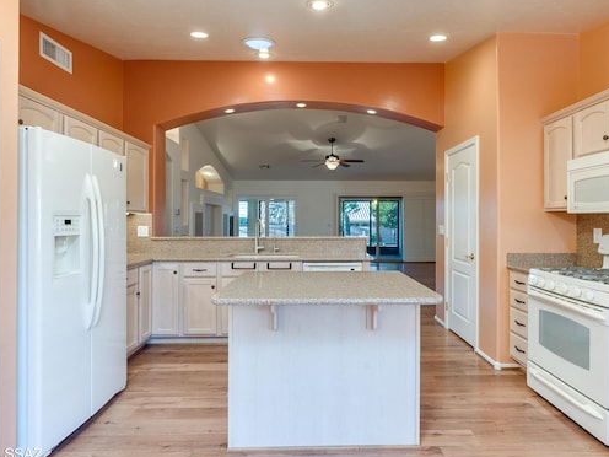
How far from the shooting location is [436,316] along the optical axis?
15.8ft

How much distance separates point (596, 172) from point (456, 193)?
160 cm

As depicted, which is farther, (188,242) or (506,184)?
(188,242)

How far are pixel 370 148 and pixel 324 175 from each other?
2.38 m

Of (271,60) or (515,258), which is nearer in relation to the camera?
(515,258)

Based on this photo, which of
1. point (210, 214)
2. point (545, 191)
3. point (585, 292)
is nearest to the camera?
point (585, 292)

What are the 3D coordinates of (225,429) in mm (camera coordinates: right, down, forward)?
(-465, 1190, 2512)

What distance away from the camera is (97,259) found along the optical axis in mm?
2510

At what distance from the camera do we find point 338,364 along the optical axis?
2240 mm

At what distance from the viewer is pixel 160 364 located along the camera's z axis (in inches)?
143

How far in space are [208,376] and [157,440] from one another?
0.91 metres

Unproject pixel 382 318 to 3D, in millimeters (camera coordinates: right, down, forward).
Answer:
(423, 484, 2209)

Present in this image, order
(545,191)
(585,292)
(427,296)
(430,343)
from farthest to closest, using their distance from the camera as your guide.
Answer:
(430,343)
(545,191)
(585,292)
(427,296)

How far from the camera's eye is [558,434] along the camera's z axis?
2.35 meters

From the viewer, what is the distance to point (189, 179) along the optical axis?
25.3 ft

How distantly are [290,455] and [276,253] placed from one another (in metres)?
2.45

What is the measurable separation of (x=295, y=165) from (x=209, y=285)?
6.88m

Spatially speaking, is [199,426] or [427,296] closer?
[427,296]

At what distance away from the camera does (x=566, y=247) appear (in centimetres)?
332

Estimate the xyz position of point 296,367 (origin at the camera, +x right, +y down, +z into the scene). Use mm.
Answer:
(-39, 748, 2242)

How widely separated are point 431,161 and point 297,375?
8.64 meters

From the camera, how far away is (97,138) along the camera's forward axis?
11.2 ft

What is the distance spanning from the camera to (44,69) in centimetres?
328
